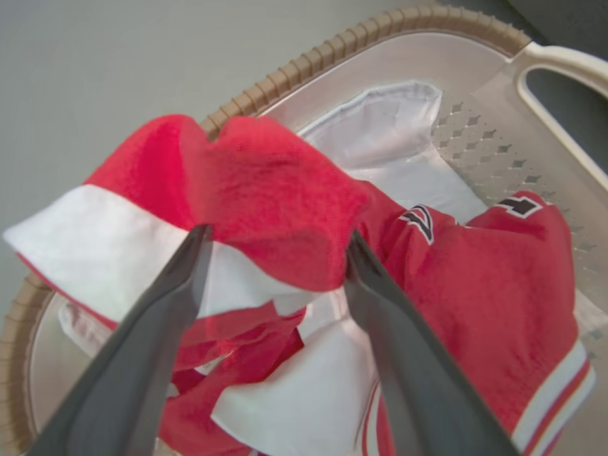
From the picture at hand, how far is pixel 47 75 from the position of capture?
285 millimetres

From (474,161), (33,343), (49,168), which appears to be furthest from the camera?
(49,168)

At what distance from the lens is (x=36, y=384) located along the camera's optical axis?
4.52 inches

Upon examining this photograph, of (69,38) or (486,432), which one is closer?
(486,432)

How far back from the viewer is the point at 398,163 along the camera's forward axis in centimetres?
23.9

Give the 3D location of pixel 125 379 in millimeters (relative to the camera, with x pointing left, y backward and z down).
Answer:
(37, -58, 32)

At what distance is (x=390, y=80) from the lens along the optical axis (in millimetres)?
212

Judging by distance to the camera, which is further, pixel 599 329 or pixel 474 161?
pixel 474 161

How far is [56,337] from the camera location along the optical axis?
128 mm

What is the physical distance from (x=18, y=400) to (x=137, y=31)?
1.152 ft

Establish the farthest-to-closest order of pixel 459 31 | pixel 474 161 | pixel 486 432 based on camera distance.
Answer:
pixel 474 161 → pixel 459 31 → pixel 486 432

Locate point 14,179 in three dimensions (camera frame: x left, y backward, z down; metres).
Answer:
(0.283, -0.263, -0.049)

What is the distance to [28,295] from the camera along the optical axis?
0.386ft

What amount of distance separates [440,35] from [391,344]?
0.600 ft

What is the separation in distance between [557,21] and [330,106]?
0.236 m

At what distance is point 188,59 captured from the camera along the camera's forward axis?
12.27 inches

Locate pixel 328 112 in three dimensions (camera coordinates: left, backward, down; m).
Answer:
(-0.016, -0.214, -0.078)

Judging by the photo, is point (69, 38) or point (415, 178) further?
point (69, 38)

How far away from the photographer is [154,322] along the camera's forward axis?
0.069 metres

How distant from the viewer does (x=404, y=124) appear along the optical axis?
22.9cm

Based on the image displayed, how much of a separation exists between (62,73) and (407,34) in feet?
1.079

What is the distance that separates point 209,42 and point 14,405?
1.135 feet

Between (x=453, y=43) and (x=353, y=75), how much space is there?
0.188 ft
